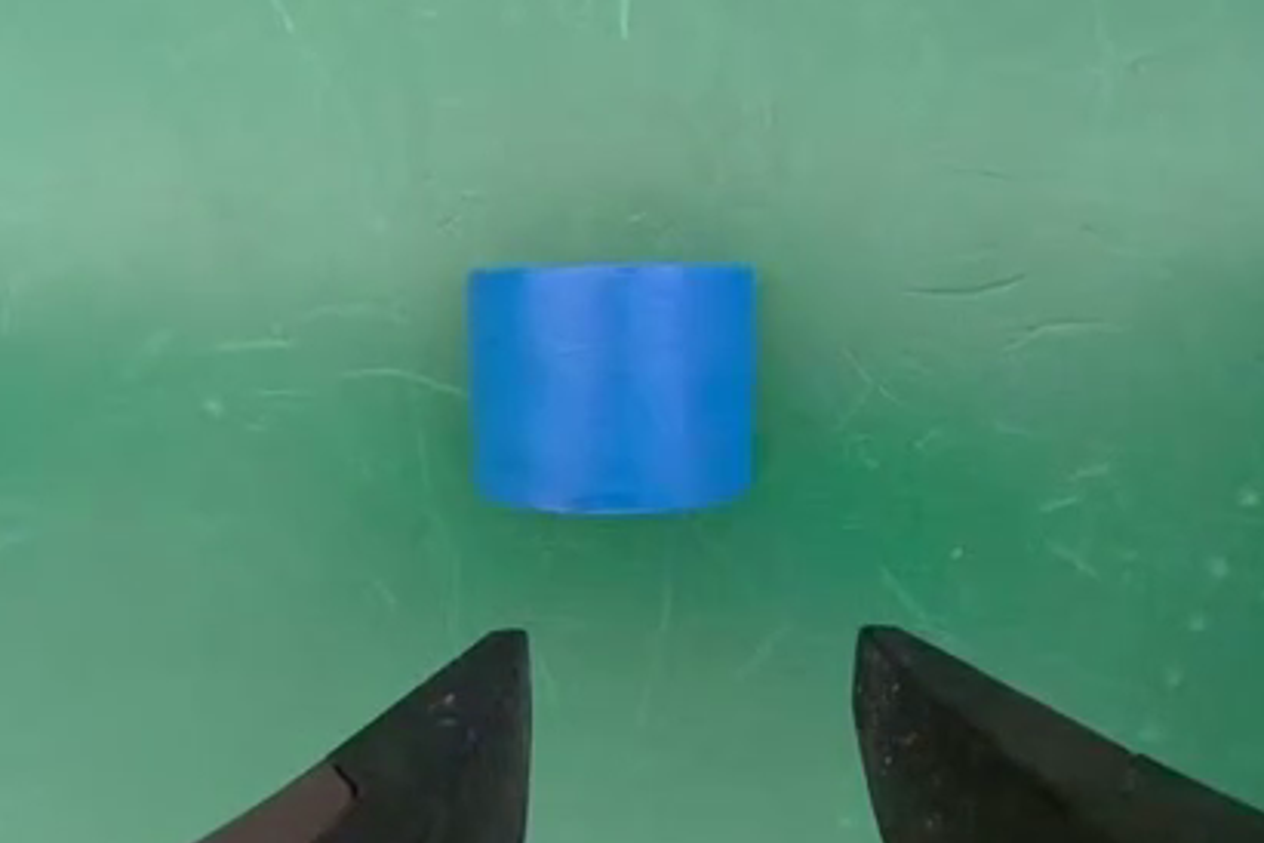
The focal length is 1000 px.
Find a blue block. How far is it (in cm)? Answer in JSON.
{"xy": [610, 389], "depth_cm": 11.0}
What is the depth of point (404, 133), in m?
0.127
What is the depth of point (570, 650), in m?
0.142
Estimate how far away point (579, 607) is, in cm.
14.1
